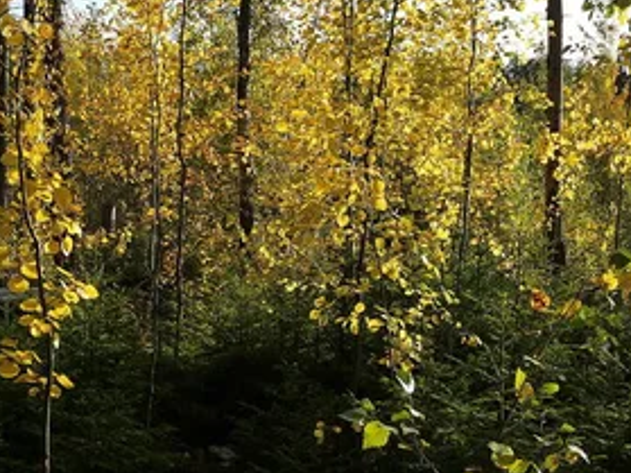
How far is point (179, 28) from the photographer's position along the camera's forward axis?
8523mm

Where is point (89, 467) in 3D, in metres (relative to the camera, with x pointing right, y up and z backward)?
(-1.36, -1.40, -5.93)

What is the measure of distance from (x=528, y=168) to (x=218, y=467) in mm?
12229

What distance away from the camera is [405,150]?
8.27m

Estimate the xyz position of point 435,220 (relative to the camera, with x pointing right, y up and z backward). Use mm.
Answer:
(869, 115, -6680)

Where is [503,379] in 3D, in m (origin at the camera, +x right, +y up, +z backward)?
(1.06, -0.80, -5.21)

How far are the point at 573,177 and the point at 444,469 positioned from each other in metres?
7.36

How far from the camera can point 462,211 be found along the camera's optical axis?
9.73 m

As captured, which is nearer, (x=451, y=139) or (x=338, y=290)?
(x=338, y=290)

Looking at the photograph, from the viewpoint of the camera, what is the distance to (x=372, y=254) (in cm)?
661

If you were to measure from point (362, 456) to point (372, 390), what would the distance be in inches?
49.8

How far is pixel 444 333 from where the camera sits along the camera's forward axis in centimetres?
750

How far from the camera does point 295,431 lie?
6.26m

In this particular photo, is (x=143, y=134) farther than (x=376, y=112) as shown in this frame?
Yes

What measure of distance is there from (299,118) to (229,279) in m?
4.41

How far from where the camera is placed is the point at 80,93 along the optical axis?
2019 centimetres

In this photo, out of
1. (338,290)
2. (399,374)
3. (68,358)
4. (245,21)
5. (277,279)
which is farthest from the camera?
(245,21)

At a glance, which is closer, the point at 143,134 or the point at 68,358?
the point at 68,358

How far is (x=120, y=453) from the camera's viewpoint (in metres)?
6.06

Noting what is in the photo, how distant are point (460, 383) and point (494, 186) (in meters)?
5.83

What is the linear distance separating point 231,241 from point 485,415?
7.68 metres

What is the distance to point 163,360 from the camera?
7.93 meters

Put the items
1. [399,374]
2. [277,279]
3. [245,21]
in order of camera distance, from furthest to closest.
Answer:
[245,21], [277,279], [399,374]
